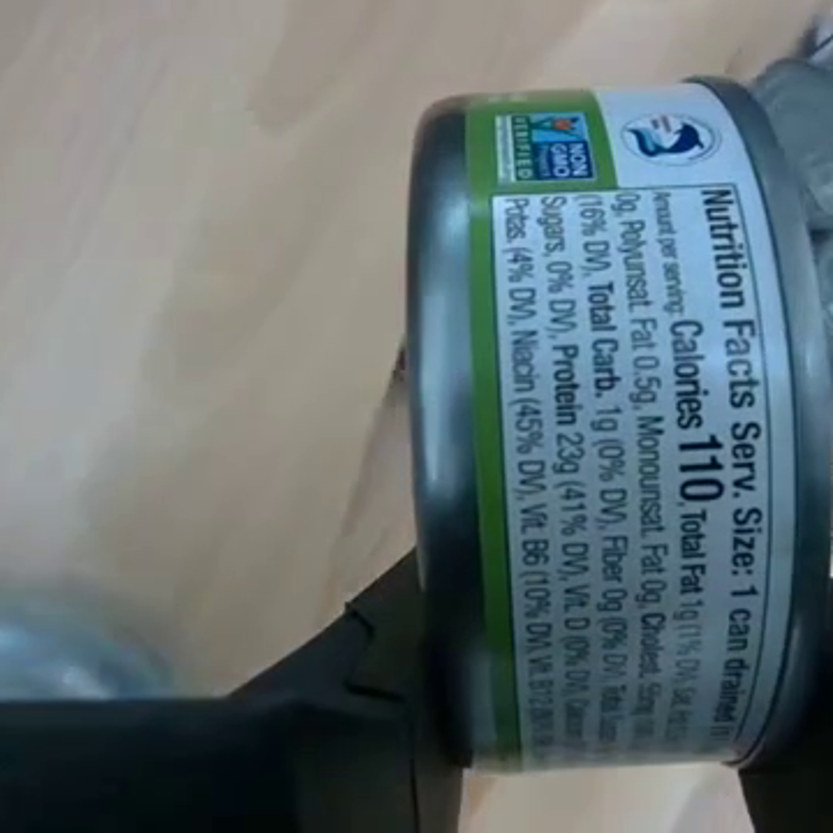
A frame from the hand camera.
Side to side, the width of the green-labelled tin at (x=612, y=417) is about 37 mm.
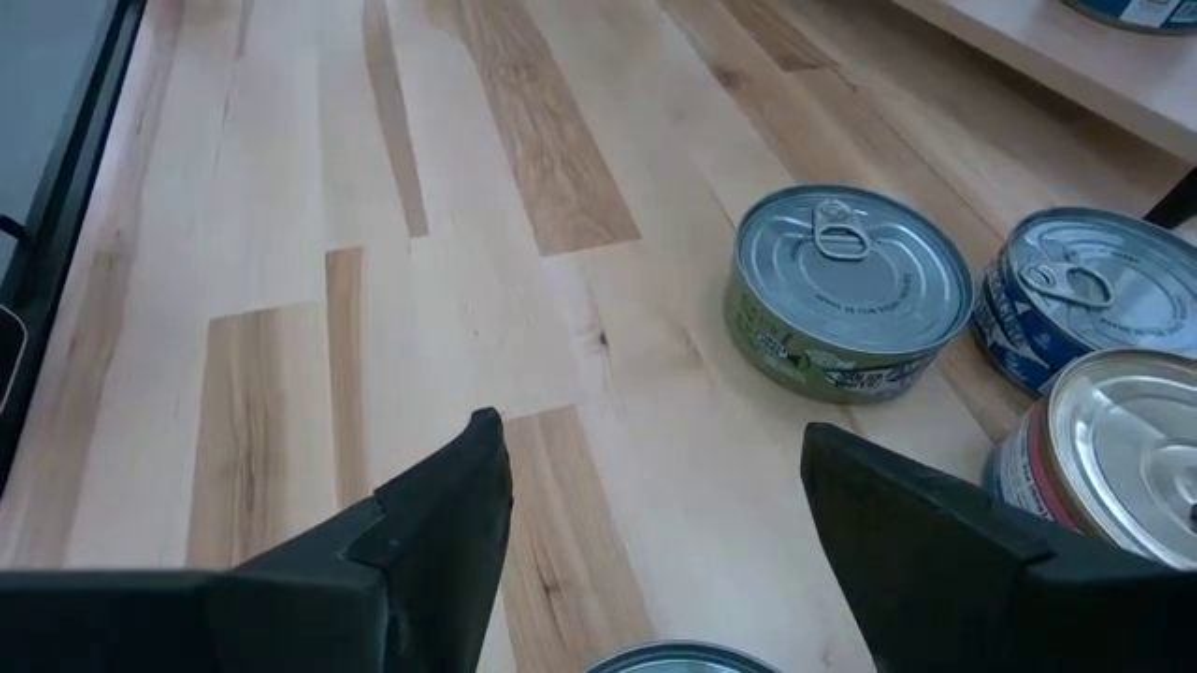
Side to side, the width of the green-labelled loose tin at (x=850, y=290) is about 80 mm.
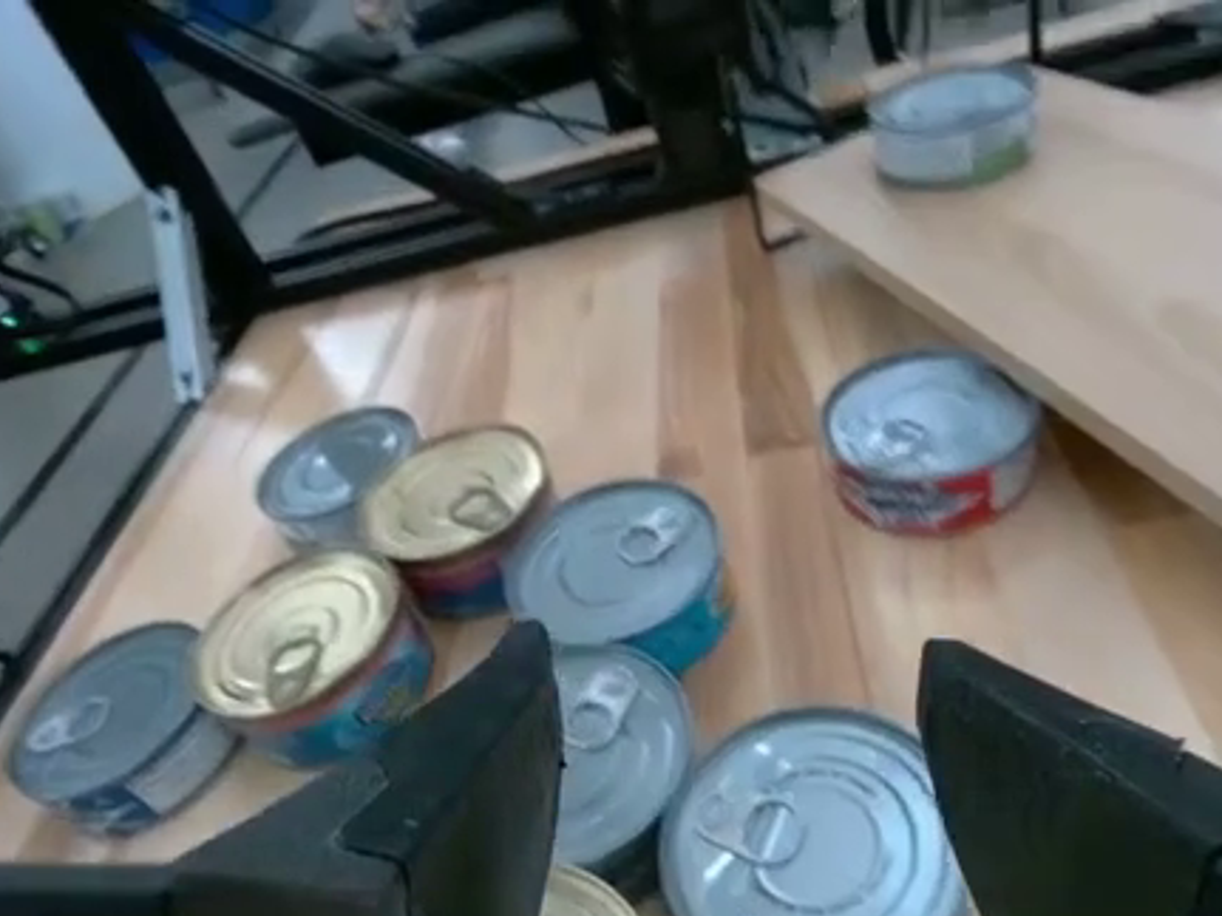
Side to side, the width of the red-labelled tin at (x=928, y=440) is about 80 mm.
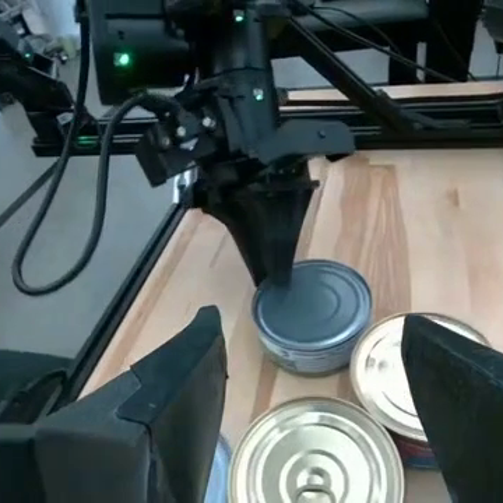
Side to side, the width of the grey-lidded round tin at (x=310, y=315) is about 80 mm.
